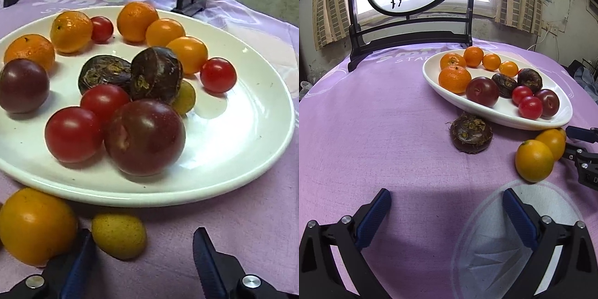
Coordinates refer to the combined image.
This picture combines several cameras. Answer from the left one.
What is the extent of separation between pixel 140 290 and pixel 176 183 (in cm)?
5.9

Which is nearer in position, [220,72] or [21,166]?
[21,166]

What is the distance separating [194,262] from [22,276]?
0.087m

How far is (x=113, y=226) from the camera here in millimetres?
109

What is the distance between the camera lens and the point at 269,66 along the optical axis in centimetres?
20.3

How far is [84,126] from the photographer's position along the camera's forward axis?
0.399 ft

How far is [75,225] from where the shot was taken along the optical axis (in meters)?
0.104

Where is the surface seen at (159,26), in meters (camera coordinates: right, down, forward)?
(0.010, -0.118, 0.221)

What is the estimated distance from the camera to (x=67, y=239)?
3.81 inches

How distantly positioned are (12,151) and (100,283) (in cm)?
9.1

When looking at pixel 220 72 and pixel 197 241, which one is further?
pixel 220 72

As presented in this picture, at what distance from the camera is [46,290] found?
0.069 meters

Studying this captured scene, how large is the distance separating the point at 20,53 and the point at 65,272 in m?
0.166

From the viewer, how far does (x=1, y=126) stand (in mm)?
147

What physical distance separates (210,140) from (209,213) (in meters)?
0.053

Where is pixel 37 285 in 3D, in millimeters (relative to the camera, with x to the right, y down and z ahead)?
(-38, 45, 69)

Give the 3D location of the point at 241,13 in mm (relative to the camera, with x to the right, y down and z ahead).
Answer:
(160, -241, 373)

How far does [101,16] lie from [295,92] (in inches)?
8.42

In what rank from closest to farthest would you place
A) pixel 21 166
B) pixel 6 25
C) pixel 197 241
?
pixel 197 241 → pixel 21 166 → pixel 6 25

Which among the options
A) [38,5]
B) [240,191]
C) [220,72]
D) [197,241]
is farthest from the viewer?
[38,5]

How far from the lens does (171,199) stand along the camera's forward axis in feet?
0.325

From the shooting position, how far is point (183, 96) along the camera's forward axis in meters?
0.158

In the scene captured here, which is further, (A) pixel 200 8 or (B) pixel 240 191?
(A) pixel 200 8
